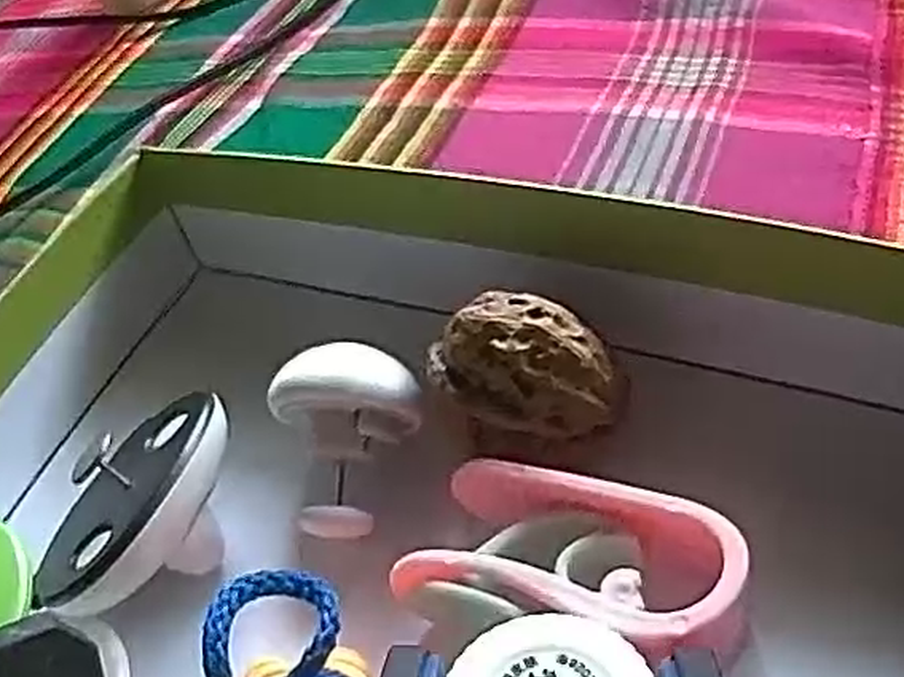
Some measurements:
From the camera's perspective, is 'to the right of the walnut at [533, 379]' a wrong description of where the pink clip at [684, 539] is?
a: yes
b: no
b
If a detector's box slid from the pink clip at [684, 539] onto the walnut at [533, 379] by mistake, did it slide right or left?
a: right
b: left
b
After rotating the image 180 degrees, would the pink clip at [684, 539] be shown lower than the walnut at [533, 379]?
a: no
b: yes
a
